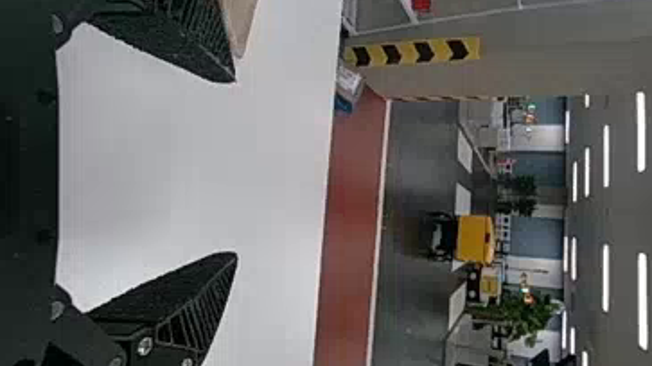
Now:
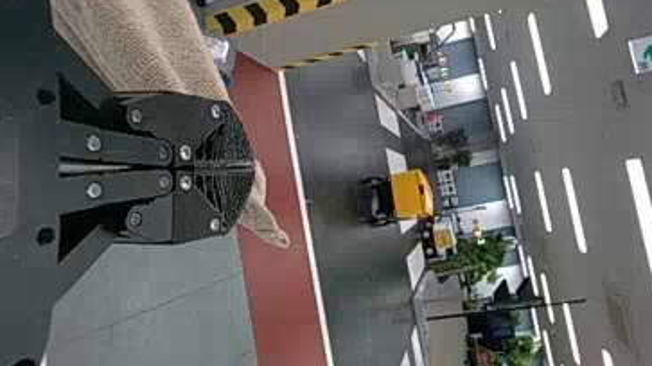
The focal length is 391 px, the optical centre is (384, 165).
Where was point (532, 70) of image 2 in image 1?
[629, 143]
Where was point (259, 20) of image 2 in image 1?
[392, 60]
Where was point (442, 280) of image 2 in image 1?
[477, 328]
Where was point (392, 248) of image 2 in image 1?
[440, 283]
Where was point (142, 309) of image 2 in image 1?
hidden
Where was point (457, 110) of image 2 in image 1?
[532, 157]
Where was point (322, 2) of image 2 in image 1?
[455, 56]
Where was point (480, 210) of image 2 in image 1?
[530, 264]
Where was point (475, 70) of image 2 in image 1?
[559, 122]
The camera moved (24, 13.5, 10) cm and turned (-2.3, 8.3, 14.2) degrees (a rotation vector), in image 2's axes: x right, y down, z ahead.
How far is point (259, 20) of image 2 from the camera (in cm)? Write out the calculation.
Match in image 1: (392, 60)
Lens distortion: small
With the camera's turn undone = (392, 60) rotated by (2.3, -8.3, -14.2) degrees = (307, 50)
Parallax in x = 307 - 259 = 48 px
Pixels from centre = 307 - 384 = -77 px
Depth = (focal length · move right - pixels from centre · move ahead) / parallax = (391 · 24 - (-77) · 10) / 48 = (9384 - (-770)) / 48 = 10154 / 48 = 211.5 cm
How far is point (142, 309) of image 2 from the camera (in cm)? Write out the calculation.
Match in image 1: hidden, so can't triangulate
Depth ≈ 138.9 cm
